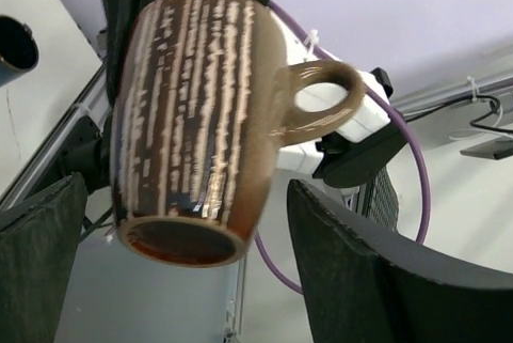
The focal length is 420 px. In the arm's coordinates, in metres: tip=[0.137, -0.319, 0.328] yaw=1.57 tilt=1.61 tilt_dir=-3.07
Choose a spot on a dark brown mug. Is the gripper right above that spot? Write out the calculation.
Dark brown mug: at (206, 113)
Spot straight below the gripper: (184, 184)
Error right in the image ≈ -0.026 m, ignoring height (the point only appears right of the landing spot because of the viewpoint)
Error up in the image ≈ 0.000 m
Image right, in the arm's axes = (cos(yaw), sin(yaw)) = (cos(1.57), sin(1.57)) = (0.001, 1.000)
Image up, in the arm's axes = (-sin(yaw), cos(yaw)) = (-1.000, 0.001)
Move = error right × image right + error up × image up = -0.026 × (0.001, 1.000) + 0.000 × (-1.000, 0.001) = (0.000, -0.026) m
Goal = tip + move = (0.137, -0.319) + (0.000, -0.026) = (0.137, -0.345) m
Distance to move = √(0.000² + (-0.026)²) = 0.026 m
Lined up (within 0.02 m)? 0.026 ≥ 0.02, so no
